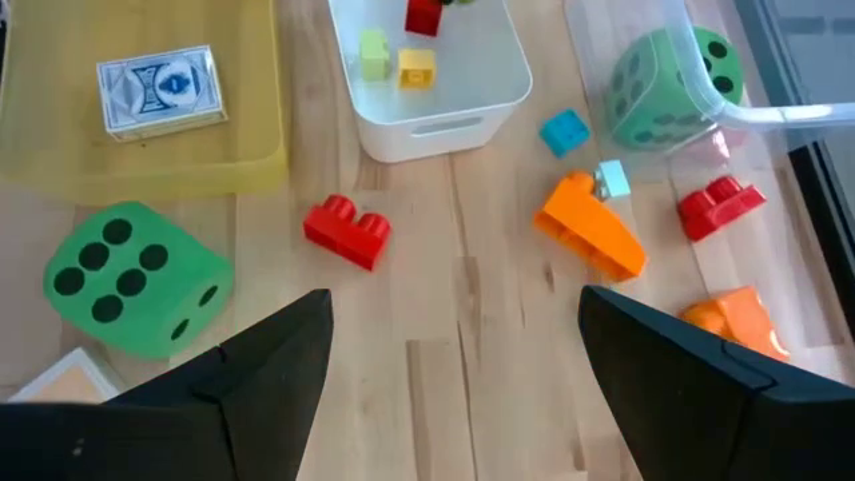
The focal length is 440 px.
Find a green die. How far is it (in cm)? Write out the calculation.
Pixel: (138, 282)
Edge pixels: (70, 238), (203, 327)
Size in the image = √((203 − 70)² + (327 − 238)²) = 160 px
Actual size ≈ 9.9 cm
Distance = focal length × actual size ÷ size in the image = 440 × 9.9 ÷ 160 = 27.2 cm
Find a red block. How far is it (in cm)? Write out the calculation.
Pixel: (357, 239)
Edge pixels: (311, 210), (384, 247)
Size in the image = √((384 − 311)² + (247 − 210)²) = 82 px
Actual size ≈ 6.2 cm
Distance = focal length × actual size ÷ size in the image = 440 × 6.2 ÷ 82 = 33.3 cm
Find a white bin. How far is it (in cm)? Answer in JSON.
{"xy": [437, 120], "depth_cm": 31.9}
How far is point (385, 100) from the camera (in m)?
0.40
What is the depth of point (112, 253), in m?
0.26
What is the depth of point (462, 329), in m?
0.35
